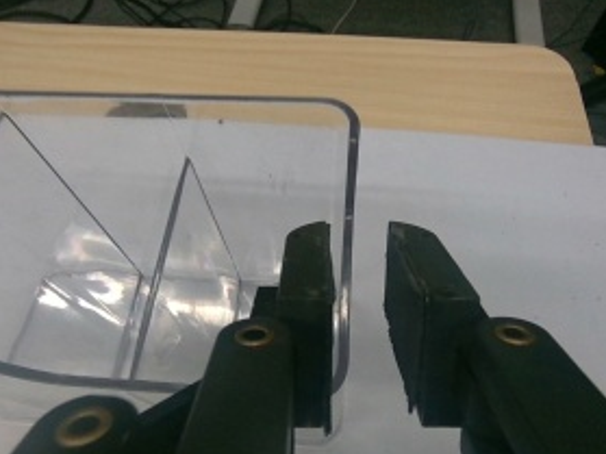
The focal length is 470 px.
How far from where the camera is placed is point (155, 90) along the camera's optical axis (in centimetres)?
28.5

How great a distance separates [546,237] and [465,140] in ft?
0.20

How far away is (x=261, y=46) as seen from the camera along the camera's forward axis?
300mm

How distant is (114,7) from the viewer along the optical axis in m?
1.32

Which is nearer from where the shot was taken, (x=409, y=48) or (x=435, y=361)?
(x=435, y=361)

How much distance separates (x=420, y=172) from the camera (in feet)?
0.71

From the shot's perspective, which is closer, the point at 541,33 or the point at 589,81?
the point at 589,81

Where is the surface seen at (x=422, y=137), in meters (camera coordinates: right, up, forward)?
(0.058, 0.043, 0.227)

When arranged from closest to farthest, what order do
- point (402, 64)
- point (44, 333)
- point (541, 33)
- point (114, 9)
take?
point (44, 333)
point (402, 64)
point (541, 33)
point (114, 9)

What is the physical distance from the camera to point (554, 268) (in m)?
0.19

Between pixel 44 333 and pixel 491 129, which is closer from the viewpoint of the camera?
pixel 44 333

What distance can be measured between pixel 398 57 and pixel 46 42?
22.8cm

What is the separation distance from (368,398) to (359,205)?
0.271ft

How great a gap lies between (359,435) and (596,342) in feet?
0.32

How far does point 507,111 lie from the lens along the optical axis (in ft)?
0.86

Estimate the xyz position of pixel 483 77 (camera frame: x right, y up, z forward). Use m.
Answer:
(0.107, 0.088, 0.276)

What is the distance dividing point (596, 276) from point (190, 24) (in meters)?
1.29

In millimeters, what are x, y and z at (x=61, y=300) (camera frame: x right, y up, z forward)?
(-98, -30, 194)

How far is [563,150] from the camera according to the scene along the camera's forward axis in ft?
0.72

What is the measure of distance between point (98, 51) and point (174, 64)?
0.176 ft

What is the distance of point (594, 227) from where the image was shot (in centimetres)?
19.9

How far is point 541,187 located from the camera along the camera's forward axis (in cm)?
21.0

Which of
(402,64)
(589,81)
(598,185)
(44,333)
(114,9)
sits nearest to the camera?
(44,333)
